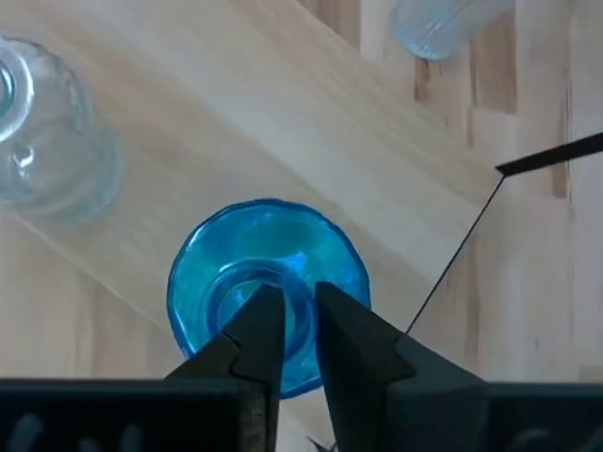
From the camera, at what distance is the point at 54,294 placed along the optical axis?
23.1 centimetres

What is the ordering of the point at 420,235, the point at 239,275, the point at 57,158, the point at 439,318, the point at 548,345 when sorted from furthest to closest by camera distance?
the point at 548,345, the point at 439,318, the point at 420,235, the point at 57,158, the point at 239,275

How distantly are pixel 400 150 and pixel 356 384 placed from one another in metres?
0.198

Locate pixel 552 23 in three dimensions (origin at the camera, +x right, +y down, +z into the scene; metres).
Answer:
(0.207, -0.168, 0.355)

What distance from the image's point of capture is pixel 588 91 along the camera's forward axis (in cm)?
35.6

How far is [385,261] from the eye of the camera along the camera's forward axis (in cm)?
24.1

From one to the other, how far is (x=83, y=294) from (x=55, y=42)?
143mm

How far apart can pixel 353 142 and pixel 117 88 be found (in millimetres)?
136

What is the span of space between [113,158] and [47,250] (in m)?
0.084

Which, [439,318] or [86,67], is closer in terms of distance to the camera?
[86,67]

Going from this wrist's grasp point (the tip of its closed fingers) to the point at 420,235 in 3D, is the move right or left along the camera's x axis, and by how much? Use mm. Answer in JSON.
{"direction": "right", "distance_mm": 69}

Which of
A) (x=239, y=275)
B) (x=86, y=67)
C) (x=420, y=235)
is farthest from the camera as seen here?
(x=420, y=235)

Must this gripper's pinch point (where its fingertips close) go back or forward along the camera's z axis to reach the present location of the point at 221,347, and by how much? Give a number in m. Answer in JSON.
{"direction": "back", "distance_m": 0.043}

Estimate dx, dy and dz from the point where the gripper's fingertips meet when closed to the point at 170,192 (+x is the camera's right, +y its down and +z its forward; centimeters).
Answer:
(-7.1, -3.8, 10.3)

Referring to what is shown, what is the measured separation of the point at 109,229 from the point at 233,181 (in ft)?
0.228

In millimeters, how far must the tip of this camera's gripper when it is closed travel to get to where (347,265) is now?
15

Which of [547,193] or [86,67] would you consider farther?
[547,193]

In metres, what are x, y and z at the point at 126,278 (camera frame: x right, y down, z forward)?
(-0.090, 0.027, 0.201)

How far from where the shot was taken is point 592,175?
13.65 inches

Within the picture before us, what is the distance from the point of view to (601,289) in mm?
336

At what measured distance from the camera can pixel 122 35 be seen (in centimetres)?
21.5

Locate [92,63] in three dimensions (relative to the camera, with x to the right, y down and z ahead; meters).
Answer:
(-0.112, -0.088, 0.209)

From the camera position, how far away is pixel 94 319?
0.772 feet

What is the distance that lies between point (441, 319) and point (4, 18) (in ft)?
1.063

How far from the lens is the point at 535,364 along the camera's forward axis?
312 mm

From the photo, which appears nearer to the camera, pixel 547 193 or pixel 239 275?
pixel 239 275

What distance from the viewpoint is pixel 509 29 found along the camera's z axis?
34.3 centimetres
